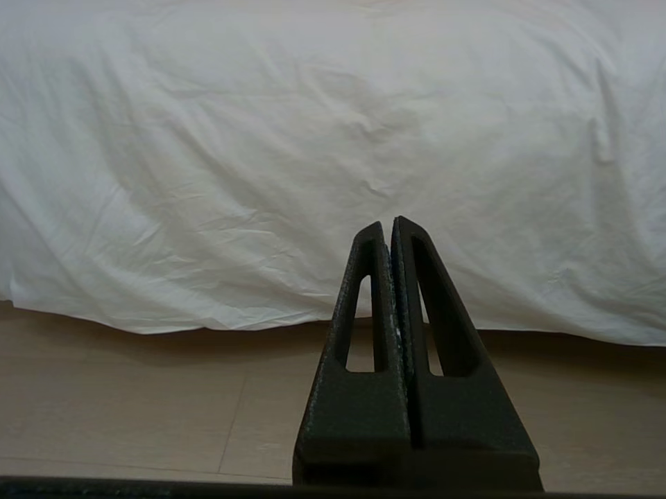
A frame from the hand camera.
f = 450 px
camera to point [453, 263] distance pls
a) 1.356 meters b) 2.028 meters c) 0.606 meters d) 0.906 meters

c) 0.606 meters

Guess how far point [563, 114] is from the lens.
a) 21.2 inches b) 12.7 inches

a) 21.2 inches

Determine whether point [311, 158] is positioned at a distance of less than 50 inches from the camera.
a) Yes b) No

a) Yes

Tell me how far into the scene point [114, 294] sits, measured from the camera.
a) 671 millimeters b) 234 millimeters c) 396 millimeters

a) 671 millimeters

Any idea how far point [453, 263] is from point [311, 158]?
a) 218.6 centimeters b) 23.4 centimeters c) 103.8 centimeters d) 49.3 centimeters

b) 23.4 centimeters

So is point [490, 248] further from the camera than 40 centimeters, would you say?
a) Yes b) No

a) Yes

